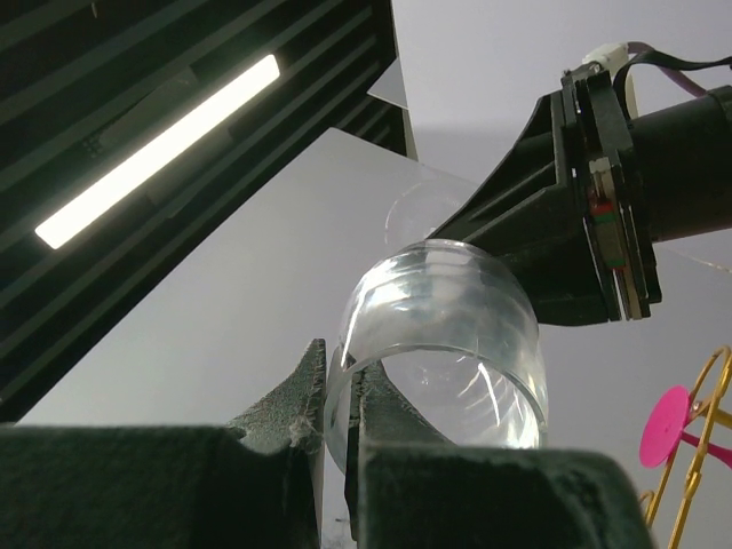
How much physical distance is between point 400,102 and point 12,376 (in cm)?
183.2

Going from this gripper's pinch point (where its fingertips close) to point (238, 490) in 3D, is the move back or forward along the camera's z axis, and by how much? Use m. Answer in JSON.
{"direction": "back", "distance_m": 0.107}

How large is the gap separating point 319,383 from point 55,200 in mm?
1919

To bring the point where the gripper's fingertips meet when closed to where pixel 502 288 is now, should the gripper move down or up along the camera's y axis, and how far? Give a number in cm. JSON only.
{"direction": "up", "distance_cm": 2.1}

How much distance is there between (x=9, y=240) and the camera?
1.54 m

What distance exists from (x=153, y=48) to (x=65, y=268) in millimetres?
953

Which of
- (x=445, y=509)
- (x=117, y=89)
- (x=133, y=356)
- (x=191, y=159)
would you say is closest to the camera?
(x=445, y=509)

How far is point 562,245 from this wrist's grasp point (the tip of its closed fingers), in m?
0.12

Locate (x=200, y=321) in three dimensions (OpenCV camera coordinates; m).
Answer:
(-0.334, 0.085, 0.866)

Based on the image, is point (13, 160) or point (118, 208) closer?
point (13, 160)

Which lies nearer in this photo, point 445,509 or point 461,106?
point 445,509

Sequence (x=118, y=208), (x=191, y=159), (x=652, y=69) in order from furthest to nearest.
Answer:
(x=191, y=159)
(x=118, y=208)
(x=652, y=69)

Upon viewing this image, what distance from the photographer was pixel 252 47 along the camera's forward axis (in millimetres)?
2043

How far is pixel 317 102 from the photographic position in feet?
8.37

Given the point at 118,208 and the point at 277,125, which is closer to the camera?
the point at 118,208

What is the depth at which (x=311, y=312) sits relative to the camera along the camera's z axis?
0.84 m

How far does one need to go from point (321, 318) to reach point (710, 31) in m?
0.70

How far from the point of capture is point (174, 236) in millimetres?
2119

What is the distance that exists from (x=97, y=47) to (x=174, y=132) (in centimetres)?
37.6

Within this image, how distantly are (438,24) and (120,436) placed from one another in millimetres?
850

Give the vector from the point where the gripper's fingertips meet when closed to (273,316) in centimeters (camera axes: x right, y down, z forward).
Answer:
(-17.7, 4.7, 69.8)

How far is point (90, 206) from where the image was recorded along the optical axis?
5.420 feet

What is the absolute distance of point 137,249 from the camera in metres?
2.02

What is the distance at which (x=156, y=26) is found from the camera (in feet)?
5.33

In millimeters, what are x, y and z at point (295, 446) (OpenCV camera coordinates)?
(-11, 23, 62)

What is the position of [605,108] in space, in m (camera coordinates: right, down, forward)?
(0.098, -0.072, 0.185)

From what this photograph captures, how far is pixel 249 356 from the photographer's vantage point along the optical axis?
31.71 inches
